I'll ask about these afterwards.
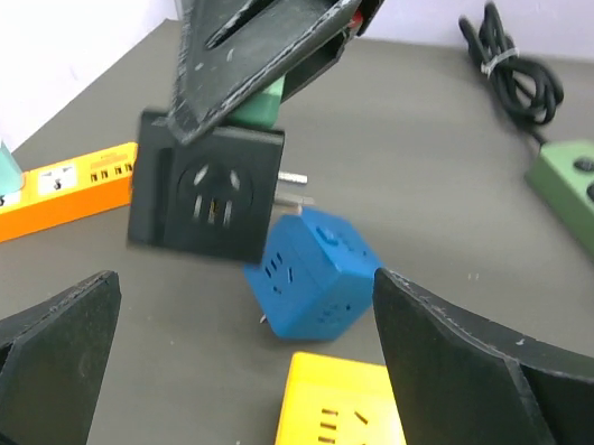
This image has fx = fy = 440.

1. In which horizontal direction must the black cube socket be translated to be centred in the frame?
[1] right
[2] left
1
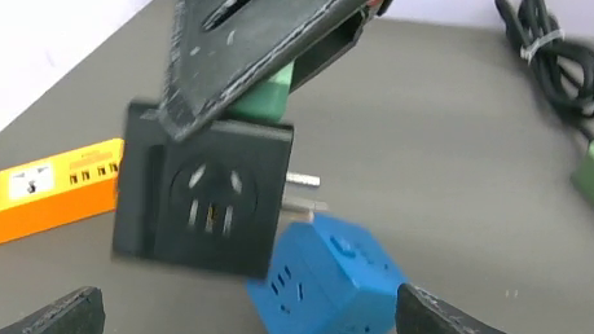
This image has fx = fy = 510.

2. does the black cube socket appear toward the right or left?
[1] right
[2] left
2
